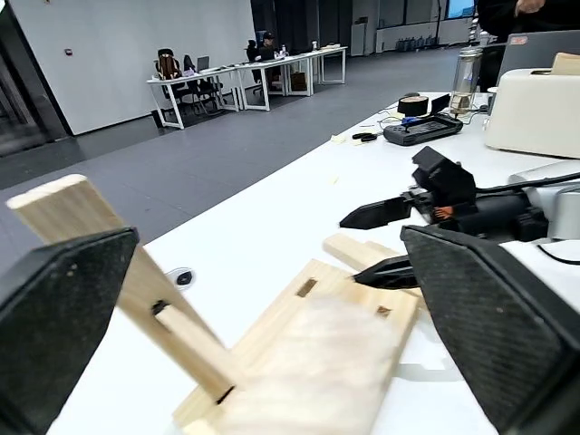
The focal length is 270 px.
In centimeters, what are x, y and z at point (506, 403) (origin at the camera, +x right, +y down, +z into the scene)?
(4.5, 3.6, 5.5)

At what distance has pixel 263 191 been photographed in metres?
0.686

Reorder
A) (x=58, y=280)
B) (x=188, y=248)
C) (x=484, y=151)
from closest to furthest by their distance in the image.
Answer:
(x=58, y=280) < (x=188, y=248) < (x=484, y=151)

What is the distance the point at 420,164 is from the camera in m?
0.268

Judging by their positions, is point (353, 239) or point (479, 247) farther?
point (353, 239)

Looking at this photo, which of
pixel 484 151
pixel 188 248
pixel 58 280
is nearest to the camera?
pixel 58 280

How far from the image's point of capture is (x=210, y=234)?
548 mm

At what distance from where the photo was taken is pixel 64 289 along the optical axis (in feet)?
0.210

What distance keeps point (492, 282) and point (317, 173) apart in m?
0.698

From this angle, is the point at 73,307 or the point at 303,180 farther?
the point at 303,180

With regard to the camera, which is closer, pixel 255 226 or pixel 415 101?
pixel 255 226

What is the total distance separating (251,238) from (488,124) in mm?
654

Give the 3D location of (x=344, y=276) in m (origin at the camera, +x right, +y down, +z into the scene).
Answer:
(0.082, 0.070, 0.384)

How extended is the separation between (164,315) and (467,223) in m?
0.257

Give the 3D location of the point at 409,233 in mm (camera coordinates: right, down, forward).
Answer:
(42, 2, 93)

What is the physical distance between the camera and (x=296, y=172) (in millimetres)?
765

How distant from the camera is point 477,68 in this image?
2.764 feet

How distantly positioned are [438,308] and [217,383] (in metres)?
0.233

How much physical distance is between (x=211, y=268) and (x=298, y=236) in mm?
162

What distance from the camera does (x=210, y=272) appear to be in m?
0.449

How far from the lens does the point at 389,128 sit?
0.874 meters

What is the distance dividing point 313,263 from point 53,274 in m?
0.383

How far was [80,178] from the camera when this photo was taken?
131 millimetres
